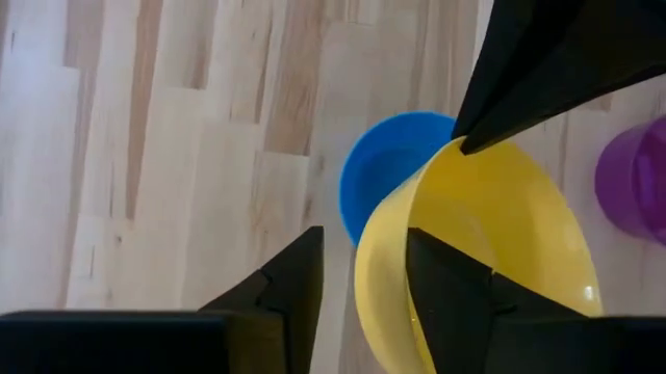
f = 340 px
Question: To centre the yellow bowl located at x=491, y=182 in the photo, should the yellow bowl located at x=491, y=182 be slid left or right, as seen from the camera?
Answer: Left

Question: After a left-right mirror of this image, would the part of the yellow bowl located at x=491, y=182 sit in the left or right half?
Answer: Left

